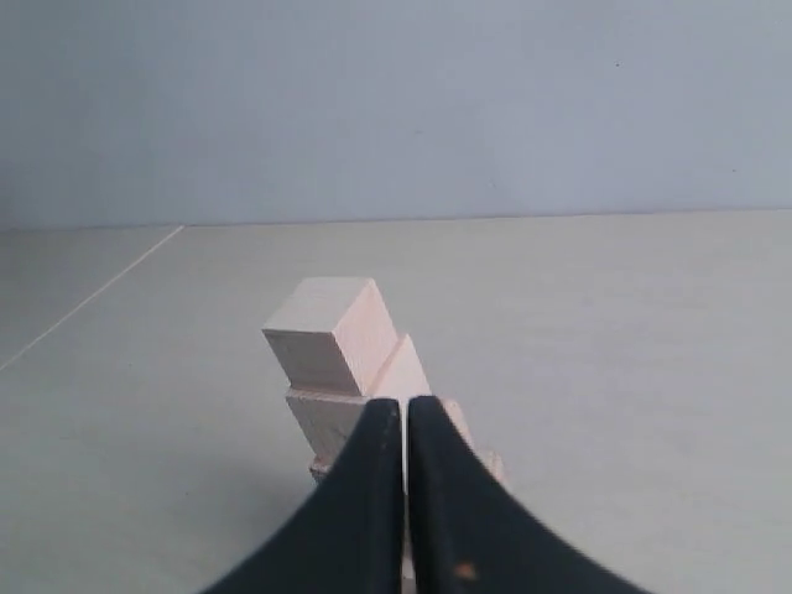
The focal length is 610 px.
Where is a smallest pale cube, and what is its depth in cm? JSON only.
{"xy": [331, 334], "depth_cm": 24.8}
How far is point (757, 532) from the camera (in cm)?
35.3
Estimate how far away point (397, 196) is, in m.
0.798
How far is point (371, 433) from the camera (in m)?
0.100
